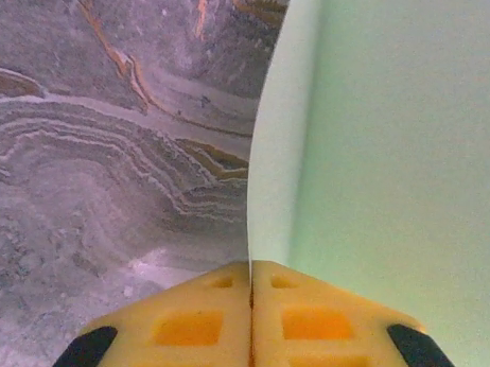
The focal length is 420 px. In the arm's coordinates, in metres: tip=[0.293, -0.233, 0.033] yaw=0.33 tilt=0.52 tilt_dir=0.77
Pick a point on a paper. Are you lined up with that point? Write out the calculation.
Paper: at (412, 179)
Going straight down, the gripper lands at: (216, 246)
Gap right in the image ≈ 0.056 m
Gap up in the image ≈ 0.013 m
Image right, in the arm's axes = (cos(yaw), sin(yaw)) = (cos(0.33), sin(0.33)) = (0.946, 0.324)
Image up, in the arm's axes = (-sin(yaw), cos(yaw)) = (-0.324, 0.946)
Move = gap right · image right + gap up · image up = 0.056 · (0.946, 0.324) + 0.013 · (-0.324, 0.946) = (0.049, 0.030) m
New position = tip + move = (0.293, -0.233) + (0.049, 0.030) = (0.342, -0.203) m
Distance to move = √(0.049² + 0.030²) = 0.057 m
Lined up (within 0.02 m)? 0.057 ≥ 0.02, so no
